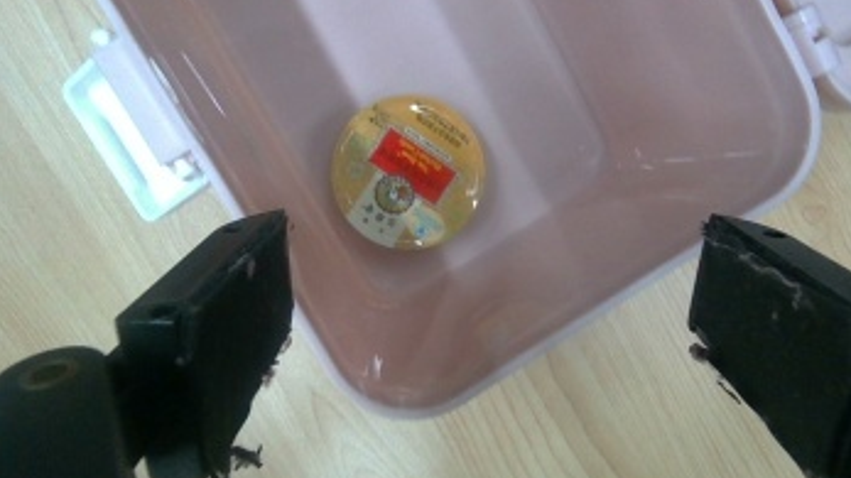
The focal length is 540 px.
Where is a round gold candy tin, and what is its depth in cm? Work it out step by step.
Pixel: (408, 165)
Endpoints: (332, 172), (484, 172)
Size in the image = 484 − 332 = 152 px
True size ≈ 6.9 cm
Distance from the camera = focal length × true size ÷ size in the image = 540 × 6.9 ÷ 152 = 24.5 cm
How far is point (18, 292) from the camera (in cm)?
24.8
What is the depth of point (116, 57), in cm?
12.8
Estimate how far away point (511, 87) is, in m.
0.265
